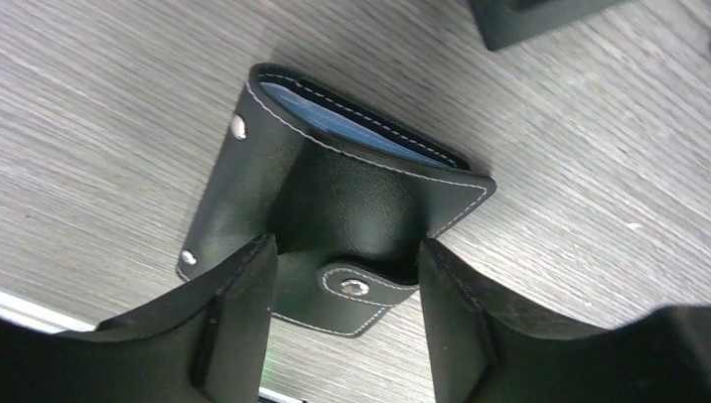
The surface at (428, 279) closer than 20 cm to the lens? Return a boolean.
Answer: True
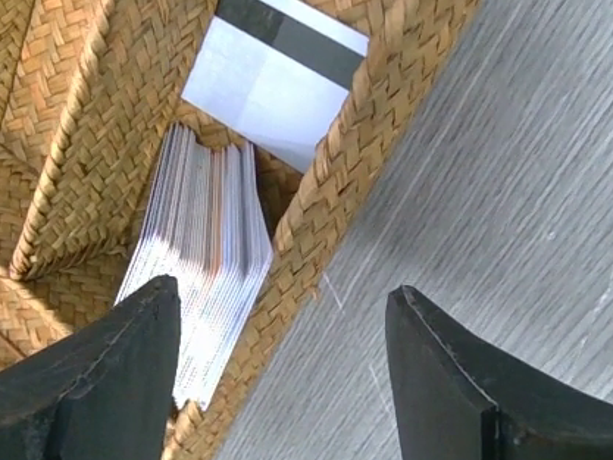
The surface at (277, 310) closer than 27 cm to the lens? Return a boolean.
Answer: True
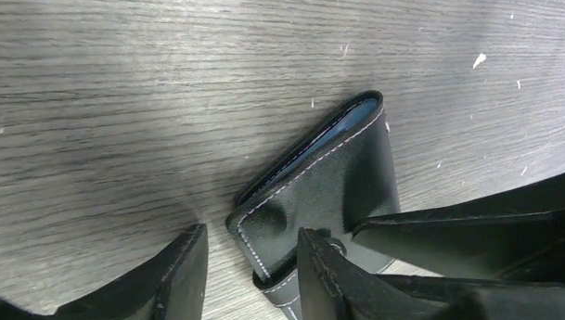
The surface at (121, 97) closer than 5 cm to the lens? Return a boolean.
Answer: False
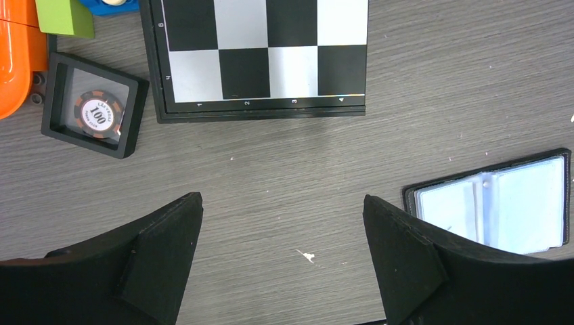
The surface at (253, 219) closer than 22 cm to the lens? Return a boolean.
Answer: False
